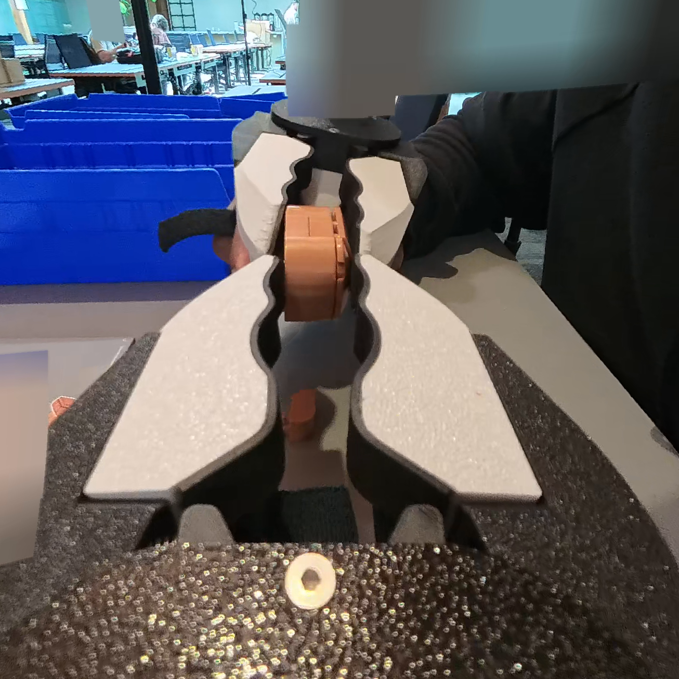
Does the spot at pixel [177, 519] lie beyond 4 cm of the camera?
a) No
b) Yes
-> b) Yes
Distance from camera to the spot at pixel [423, 224] minus distance to the spot at pixel [294, 168]: what is it?
a) 34 cm
b) 11 cm
c) 19 cm
d) 61 cm
-> c) 19 cm
How far off is the spot at pixel [470, 462] from whoever took this picture?
a) 24 cm
b) 13 cm
c) 7 cm
d) 4 cm
-> c) 7 cm
